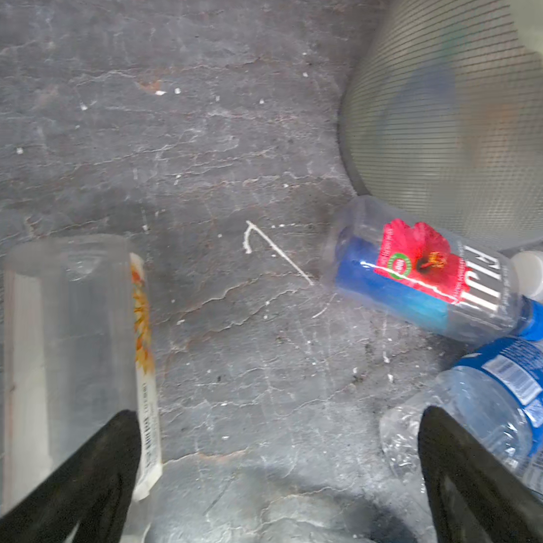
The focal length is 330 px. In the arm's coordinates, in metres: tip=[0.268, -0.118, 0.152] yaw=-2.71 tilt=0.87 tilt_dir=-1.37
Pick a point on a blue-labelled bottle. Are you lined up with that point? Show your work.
Blue-labelled bottle: pixel (411, 268)
Where the gripper would land if lowered vertically: (225, 405)
Offset right in the image ≈ 0.105 m
Offset up in the image ≈ 0.076 m
Image right, in the arm's axes = (cos(yaw), sin(yaw)) = (cos(-2.71), sin(-2.71)) = (-0.908, -0.418)
Image up, in the arm's axes = (-sin(yaw), cos(yaw)) = (0.418, -0.908)
Move = offset right * image right + offset up * image up = 0.105 * (-0.908, -0.418) + 0.076 * (0.418, -0.908) = (-0.064, -0.113) m
New position = tip + move = (0.268, -0.118) + (-0.064, -0.113) = (0.204, -0.231) m
Distance to move = sqrt((-0.064)^2 + (-0.113)^2) = 0.130 m
Lined up (within 0.02 m)? 0.130 >= 0.02, so no
